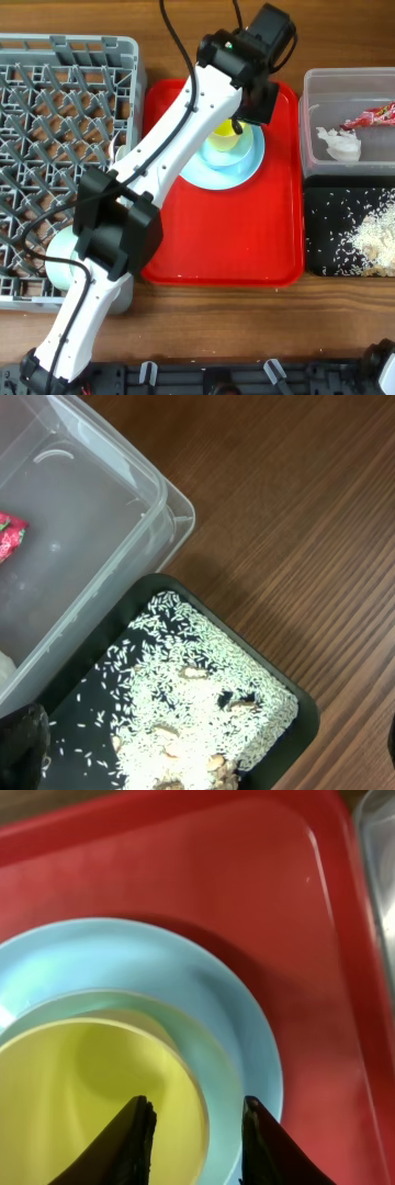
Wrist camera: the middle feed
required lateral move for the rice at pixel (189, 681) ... left
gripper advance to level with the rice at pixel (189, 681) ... 18.3 cm
